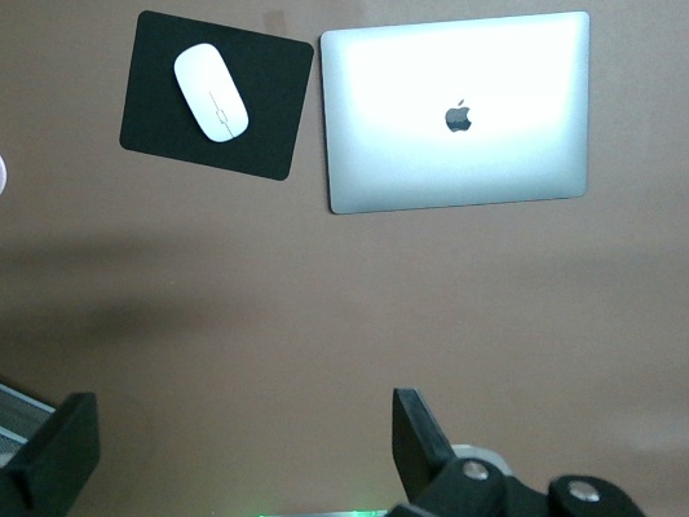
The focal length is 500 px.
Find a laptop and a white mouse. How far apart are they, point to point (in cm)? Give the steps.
Laptop: at (449, 113), depth ≈ 57.5 cm
White mouse: at (207, 87), depth ≈ 56.2 cm
Gap across the image ≈ 27.7 cm
Depth gap = 57.5 - 56.2 = 1.3 cm
Total distance = √(gap across the image² + depth gap²) = √(27.7² + 1.3²) = 27.7 cm
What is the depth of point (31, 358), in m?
0.647
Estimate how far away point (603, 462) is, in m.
0.646
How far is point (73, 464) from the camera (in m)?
0.132
